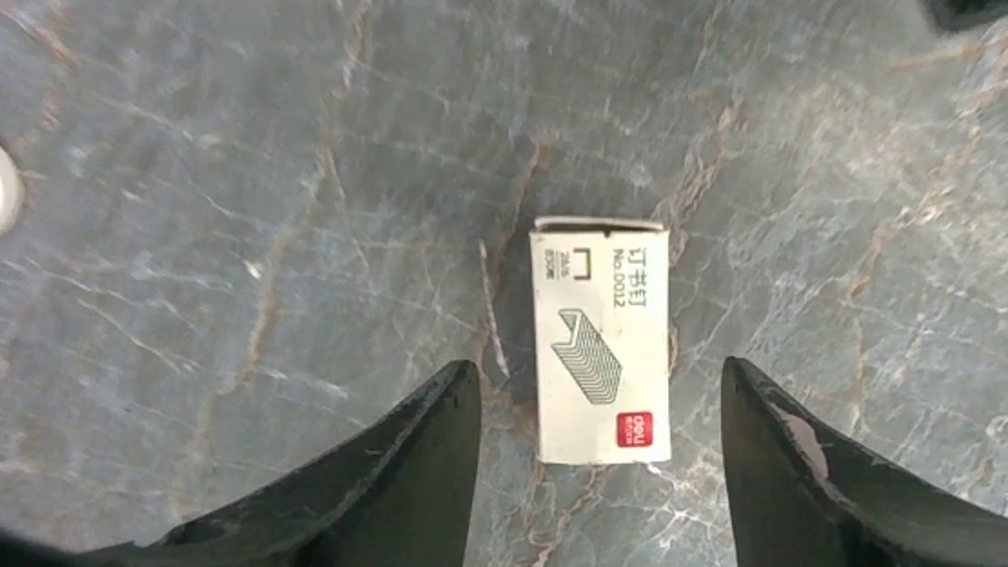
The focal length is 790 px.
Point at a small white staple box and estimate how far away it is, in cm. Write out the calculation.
Pixel: (598, 255)
Endpoints: (536, 341), (667, 339)
Size in pixels = √((667 − 536)² + (341 − 339)²) = 131 px
Actual size ≈ 2.9 cm
Distance = focal length × actual size ÷ size in pixels = 790 × 2.9 ÷ 131 = 17.5 cm
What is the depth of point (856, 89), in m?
0.185
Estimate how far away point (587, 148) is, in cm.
18.7
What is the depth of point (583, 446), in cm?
18.2
